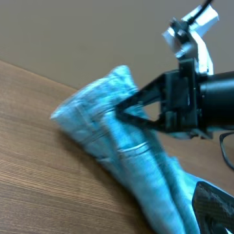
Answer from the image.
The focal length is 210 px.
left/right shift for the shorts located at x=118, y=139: 3 cm right.
